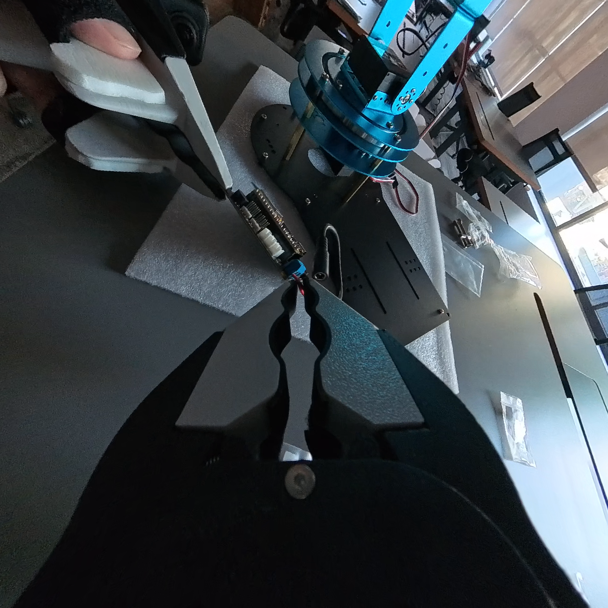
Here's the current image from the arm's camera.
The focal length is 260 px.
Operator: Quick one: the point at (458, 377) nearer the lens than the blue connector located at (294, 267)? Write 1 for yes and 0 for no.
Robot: 0
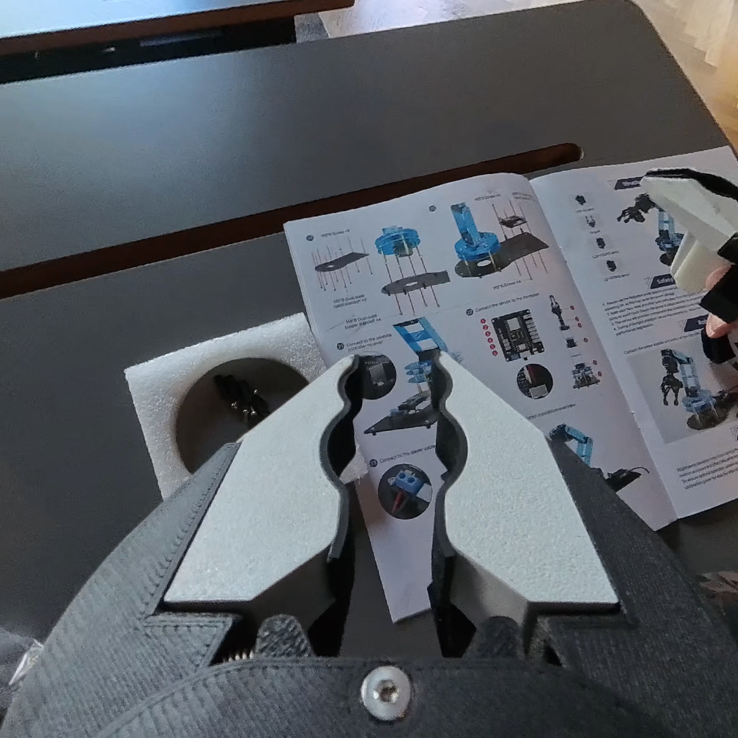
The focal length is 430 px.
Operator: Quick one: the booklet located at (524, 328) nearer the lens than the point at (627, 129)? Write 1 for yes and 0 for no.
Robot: 1
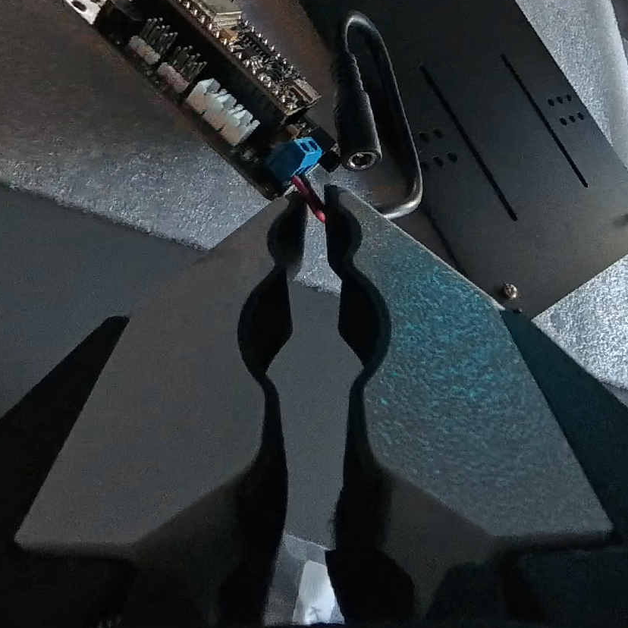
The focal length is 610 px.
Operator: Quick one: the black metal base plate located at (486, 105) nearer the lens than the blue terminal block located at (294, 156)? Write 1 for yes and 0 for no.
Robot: 0
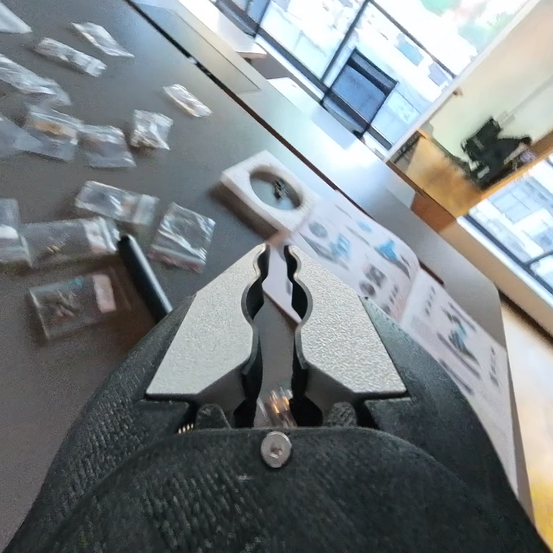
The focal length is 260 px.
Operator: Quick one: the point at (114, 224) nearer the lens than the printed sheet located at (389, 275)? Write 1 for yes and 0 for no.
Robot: 1
